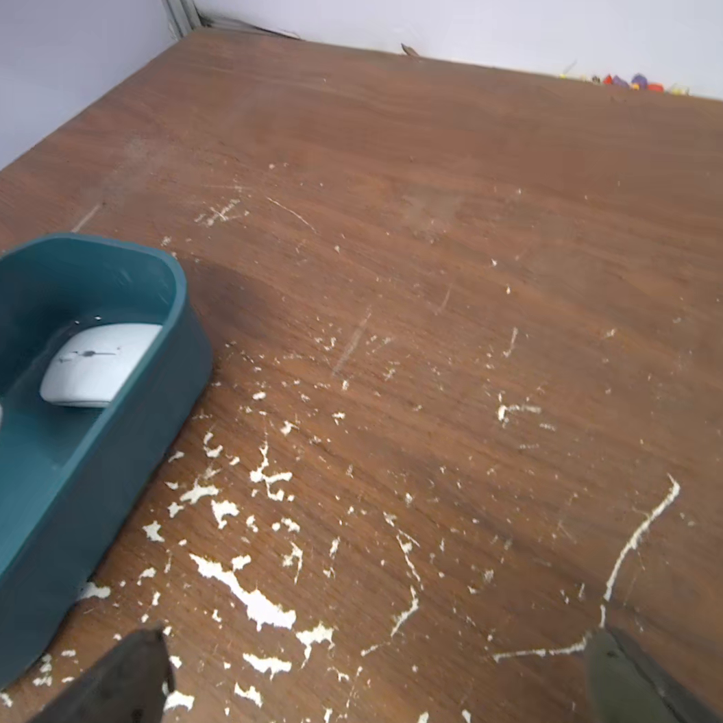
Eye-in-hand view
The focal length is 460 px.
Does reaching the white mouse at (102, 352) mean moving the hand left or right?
left

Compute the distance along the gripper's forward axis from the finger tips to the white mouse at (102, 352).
approx. 8.2 in

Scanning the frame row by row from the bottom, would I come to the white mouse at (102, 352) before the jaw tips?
no

